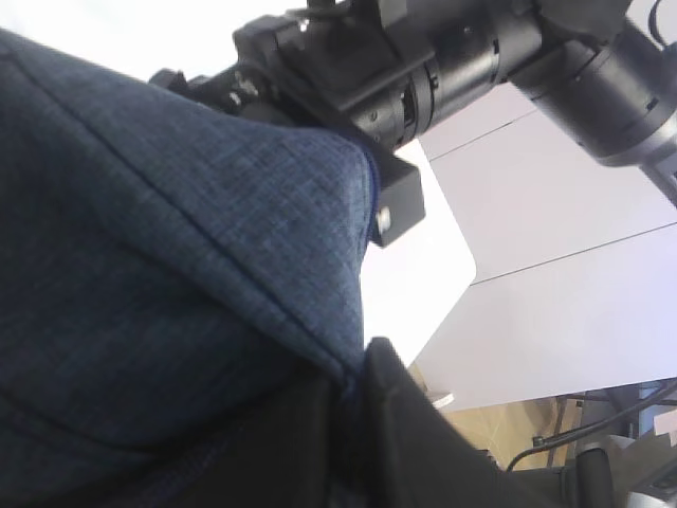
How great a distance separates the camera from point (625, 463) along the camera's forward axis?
0.535 metres

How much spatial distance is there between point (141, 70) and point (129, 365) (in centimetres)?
38.1

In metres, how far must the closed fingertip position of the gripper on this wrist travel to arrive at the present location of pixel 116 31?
0.400

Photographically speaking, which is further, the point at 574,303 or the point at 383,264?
the point at 574,303

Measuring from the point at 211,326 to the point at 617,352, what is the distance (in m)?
1.481

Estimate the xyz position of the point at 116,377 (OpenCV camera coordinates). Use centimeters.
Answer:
(-4.2, 2.6, 9.8)

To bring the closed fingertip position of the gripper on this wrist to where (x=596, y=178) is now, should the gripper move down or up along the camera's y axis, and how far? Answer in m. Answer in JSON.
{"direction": "up", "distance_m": 0.169}

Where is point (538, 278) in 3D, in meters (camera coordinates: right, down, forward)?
(0.534, 0.113, 1.395)

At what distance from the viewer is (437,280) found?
726 mm

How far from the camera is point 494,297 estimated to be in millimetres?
1507

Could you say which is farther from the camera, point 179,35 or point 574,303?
point 574,303

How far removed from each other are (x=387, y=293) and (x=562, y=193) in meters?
0.829

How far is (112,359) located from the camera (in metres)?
0.098

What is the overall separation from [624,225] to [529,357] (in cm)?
49.6

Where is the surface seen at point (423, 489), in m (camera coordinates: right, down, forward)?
(0.010, 0.031, 0.064)

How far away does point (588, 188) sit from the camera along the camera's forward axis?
122.1 centimetres

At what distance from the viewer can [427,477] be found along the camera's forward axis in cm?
6.7

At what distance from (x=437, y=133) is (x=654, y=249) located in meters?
0.586

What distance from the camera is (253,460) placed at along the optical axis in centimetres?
7.1

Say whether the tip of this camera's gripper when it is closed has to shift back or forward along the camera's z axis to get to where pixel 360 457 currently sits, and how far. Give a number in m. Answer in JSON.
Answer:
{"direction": "back", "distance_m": 0.031}

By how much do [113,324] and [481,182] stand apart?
135.3cm

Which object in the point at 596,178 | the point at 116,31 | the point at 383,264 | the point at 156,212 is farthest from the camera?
the point at 596,178

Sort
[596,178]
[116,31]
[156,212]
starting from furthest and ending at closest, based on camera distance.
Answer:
1. [596,178]
2. [116,31]
3. [156,212]

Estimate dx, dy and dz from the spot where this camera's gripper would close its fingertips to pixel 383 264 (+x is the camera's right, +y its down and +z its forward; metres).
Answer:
(0.051, -0.002, 0.507)

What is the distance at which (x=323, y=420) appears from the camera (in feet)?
0.272

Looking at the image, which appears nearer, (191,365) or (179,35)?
(191,365)

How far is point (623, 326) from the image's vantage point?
1.313 metres
